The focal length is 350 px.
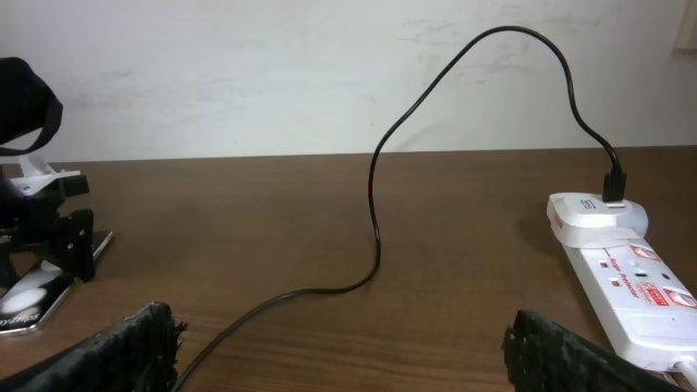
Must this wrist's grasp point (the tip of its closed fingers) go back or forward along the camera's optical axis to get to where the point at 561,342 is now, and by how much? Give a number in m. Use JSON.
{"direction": "back", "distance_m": 0.021}

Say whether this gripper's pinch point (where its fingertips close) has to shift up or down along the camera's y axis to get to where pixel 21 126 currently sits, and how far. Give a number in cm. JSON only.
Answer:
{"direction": "up", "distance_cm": 10.0}

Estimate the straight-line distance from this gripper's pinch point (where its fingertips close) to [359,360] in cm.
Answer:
20.3

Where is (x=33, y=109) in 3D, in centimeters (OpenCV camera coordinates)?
(-30.5, -8.3, 34.1)

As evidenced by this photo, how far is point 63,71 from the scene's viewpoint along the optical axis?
2.169 ft

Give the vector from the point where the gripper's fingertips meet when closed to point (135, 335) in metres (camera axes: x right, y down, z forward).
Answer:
(-0.046, -0.004, -0.017)

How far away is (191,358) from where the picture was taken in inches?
11.49

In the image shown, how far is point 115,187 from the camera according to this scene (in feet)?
2.024

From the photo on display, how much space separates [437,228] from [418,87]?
254mm

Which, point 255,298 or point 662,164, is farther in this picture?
point 662,164

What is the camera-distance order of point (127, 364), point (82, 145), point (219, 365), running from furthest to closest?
point (82, 145) → point (219, 365) → point (127, 364)

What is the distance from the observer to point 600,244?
1.009 ft

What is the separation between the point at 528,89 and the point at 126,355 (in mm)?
590

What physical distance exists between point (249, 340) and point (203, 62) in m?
0.490

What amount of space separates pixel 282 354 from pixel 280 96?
17.43 inches

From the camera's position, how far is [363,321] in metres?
0.306

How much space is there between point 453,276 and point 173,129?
0.587m

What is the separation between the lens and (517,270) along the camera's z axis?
0.338 metres

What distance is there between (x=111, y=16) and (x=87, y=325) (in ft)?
1.708

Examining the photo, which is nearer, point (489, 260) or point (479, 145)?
point (489, 260)

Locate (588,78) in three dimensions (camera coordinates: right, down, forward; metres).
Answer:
(0.352, -0.168, 0.506)

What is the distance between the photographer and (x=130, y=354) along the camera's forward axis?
7.6 centimetres

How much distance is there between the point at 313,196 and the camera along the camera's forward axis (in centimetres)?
51.1

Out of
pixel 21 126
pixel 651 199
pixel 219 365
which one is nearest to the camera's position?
pixel 219 365

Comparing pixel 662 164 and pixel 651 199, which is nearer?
pixel 651 199

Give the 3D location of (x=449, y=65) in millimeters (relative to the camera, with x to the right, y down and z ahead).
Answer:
(156, -193, 528)

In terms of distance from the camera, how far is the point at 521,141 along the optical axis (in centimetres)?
56.8
